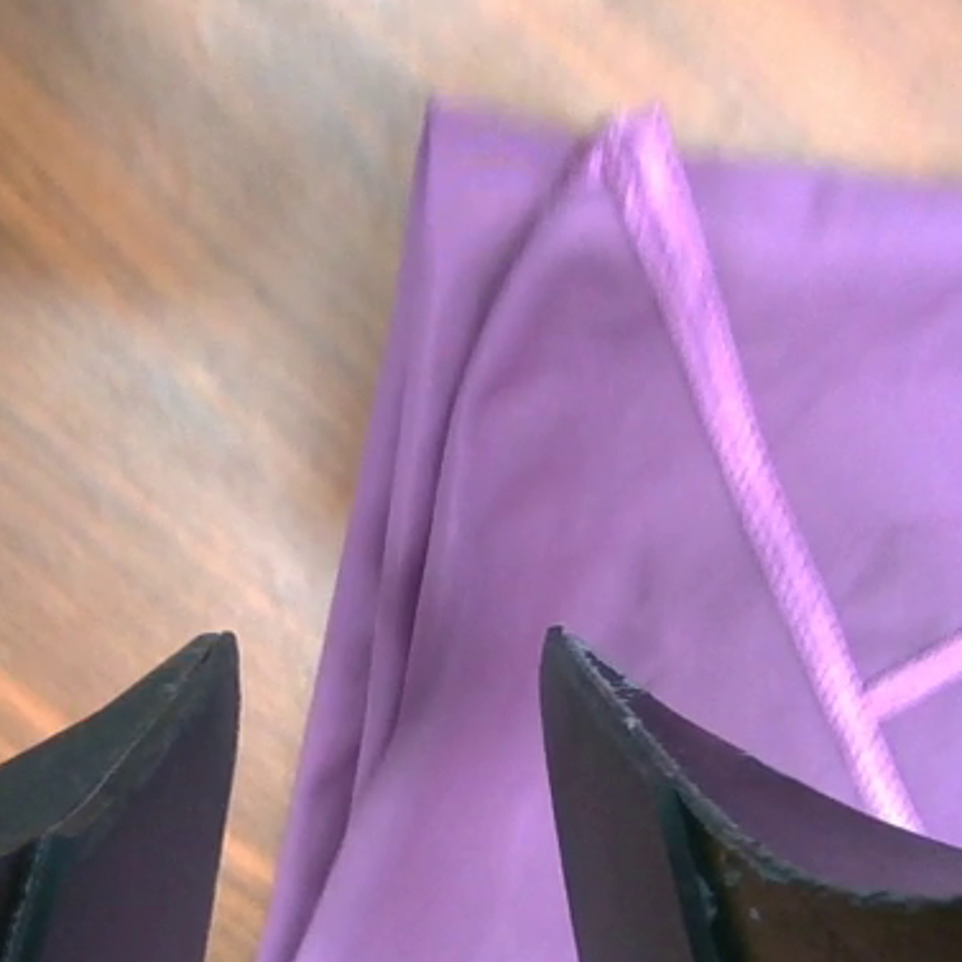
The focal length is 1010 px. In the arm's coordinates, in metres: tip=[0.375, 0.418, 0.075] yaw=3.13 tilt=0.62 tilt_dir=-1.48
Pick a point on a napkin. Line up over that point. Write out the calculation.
Napkin: pixel (884, 544)
Spot straight below the gripper: (410, 550)
Gap right in the picture ≈ 0.093 m
Gap up in the picture ≈ 0.003 m
Picture right, in the arm's axes = (cos(yaw), sin(yaw)) = (cos(3.13), sin(3.13)) = (-1.000, 0.012)
Picture up, in the arm's axes = (-sin(yaw), cos(yaw)) = (-0.012, -1.000)
Move = gap right × picture right + gap up × picture up = 0.093 × (-1.000, 0.012) + 0.003 × (-0.012, -1.000) = (-0.093, -0.002) m
New position = tip + move = (0.375, 0.418) + (-0.093, -0.002) = (0.282, 0.416) m
Distance to move = √((-0.093)² + (-0.002)²) = 0.093 m
Lined up already (within 0.02 m)? 0.093 ≥ 0.02, so no
